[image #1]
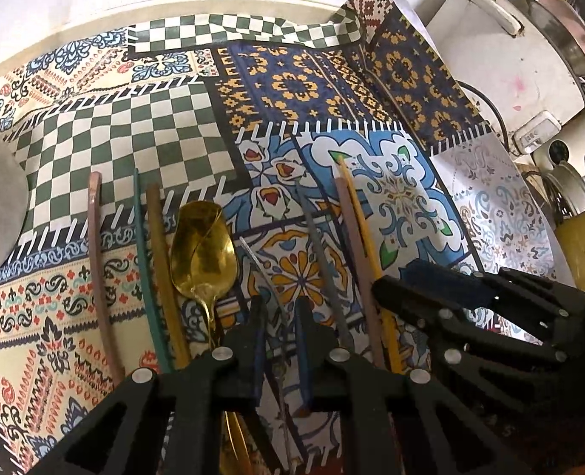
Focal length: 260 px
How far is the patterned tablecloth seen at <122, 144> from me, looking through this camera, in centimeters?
12.8 cm
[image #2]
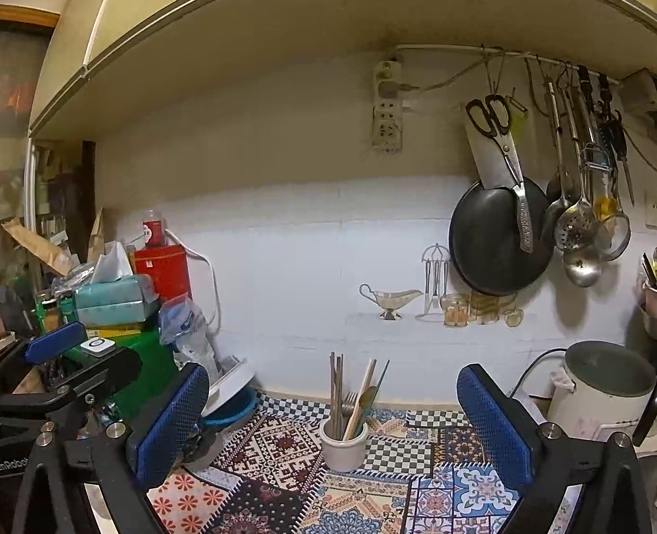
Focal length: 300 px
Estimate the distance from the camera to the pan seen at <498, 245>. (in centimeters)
46.1 cm
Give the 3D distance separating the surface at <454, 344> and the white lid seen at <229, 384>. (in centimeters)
48.8 cm
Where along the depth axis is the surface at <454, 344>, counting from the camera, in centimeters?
58.7 cm
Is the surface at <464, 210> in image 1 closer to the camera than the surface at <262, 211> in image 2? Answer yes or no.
yes
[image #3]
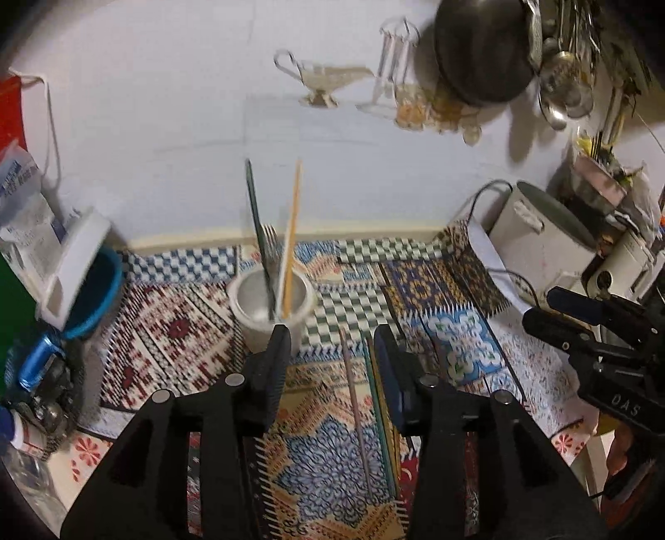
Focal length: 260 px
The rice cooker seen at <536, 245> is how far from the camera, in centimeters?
35.9 cm
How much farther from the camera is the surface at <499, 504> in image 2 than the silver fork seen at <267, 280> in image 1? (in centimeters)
19.2 cm
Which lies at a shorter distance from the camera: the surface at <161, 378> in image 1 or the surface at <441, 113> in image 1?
the surface at <161, 378> in image 1
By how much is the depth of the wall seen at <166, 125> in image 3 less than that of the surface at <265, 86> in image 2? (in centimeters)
33.7 cm
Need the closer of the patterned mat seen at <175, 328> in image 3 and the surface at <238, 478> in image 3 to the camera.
the surface at <238, 478> in image 3
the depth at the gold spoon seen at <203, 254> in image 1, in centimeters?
11.8 cm
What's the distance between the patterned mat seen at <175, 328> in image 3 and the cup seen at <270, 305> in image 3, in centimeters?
15.4 cm
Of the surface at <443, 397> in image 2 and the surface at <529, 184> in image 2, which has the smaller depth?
the surface at <529, 184> in image 2
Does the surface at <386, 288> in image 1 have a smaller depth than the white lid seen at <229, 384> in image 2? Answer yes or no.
yes
